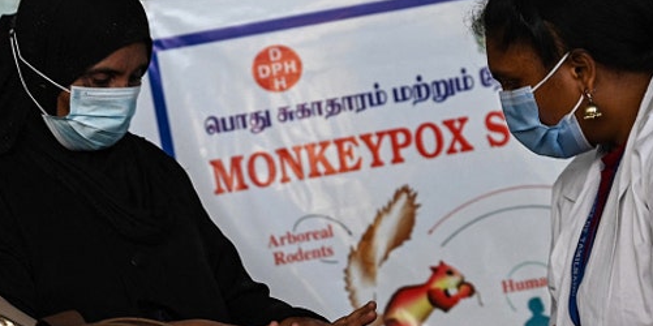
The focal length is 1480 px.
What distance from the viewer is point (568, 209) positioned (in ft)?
9.82

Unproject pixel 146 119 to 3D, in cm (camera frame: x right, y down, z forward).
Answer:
(-52, -13, 429)

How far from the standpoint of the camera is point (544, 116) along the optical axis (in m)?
2.83

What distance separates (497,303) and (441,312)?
0.17 metres

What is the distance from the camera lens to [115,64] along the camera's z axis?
10.3 feet

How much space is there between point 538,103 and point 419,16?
145 cm

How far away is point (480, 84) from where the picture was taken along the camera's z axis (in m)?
4.25

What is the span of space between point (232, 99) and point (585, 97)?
172 cm

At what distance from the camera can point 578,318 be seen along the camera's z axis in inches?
111

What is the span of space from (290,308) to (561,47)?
0.90m

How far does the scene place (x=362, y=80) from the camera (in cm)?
427

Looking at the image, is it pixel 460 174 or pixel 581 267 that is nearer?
pixel 581 267

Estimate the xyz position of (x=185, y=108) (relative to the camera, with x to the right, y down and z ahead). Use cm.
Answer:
(-41, -16, 429)

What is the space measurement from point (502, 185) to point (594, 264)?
155 centimetres

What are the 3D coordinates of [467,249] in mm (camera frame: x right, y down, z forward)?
(410, 253, 4302)

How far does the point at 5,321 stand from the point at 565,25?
119cm

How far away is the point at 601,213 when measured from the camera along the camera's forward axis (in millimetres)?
2823

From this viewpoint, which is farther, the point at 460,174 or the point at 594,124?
the point at 460,174

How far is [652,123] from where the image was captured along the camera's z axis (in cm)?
263

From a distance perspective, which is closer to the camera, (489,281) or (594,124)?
(594,124)

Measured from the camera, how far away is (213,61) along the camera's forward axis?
4281 mm
